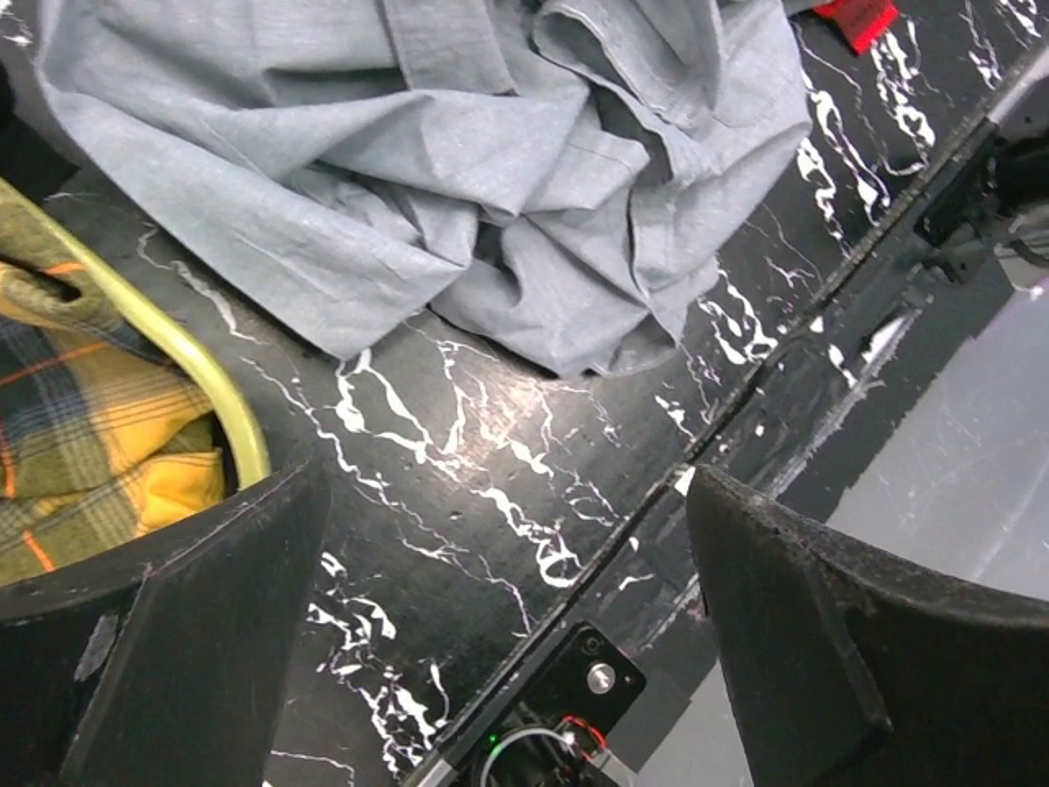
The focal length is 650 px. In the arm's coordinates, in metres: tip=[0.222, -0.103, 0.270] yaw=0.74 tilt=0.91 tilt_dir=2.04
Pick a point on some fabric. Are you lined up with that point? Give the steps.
Fabric: at (536, 171)
Going straight down, the gripper lands at: (372, 426)
Offset right in the image ≈ 0.074 m
Offset up in the image ≈ 0.136 m
Image right, in the arm's axes = (cos(yaw), sin(yaw)) = (cos(0.74), sin(0.74)) = (0.738, 0.674)
Image up, in the arm's axes = (-sin(yaw), cos(yaw)) = (-0.674, 0.738)
Move = offset right × image right + offset up × image up = 0.074 × (0.738, 0.674) + 0.136 × (-0.674, 0.738) = (-0.037, 0.150) m
Target = tip + move = (0.222, -0.103) + (-0.037, 0.150) = (0.185, 0.047) m
Length of the move = √((-0.037)² + 0.150²) = 0.154 m
Lined up (within 0.02 m)? 0.154 ≥ 0.02, so no
